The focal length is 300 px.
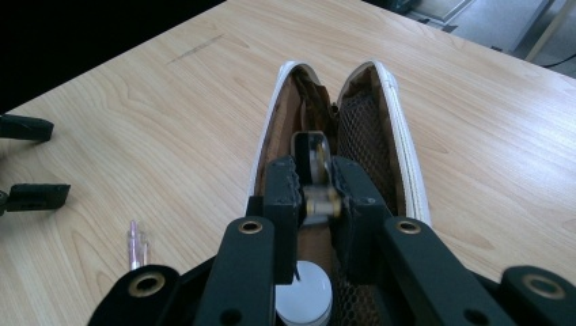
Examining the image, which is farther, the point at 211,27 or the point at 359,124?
the point at 211,27

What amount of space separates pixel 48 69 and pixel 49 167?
362 mm

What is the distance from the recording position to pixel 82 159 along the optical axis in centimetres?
29.8

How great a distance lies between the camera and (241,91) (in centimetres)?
34.3

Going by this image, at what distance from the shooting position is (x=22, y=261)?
23.9cm

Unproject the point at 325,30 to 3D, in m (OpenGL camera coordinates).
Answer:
(0.053, 0.183, -0.409)

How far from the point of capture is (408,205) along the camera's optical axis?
124 mm

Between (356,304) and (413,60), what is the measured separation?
0.318m

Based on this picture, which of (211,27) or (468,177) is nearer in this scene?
(468,177)

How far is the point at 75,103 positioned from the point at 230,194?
9.46 inches

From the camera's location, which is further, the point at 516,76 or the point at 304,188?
the point at 516,76

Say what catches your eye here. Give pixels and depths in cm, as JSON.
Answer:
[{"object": "pen", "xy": [139, 246], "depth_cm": 23.1}, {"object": "case", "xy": [406, 156], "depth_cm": 14.3}]

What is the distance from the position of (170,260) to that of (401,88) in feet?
0.952

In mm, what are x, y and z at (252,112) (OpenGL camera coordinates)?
(-38, 55, -323)

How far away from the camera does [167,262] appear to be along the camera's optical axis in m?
0.232

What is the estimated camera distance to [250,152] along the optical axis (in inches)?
11.43

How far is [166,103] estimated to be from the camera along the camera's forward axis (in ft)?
1.113

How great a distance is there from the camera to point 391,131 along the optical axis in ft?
0.488
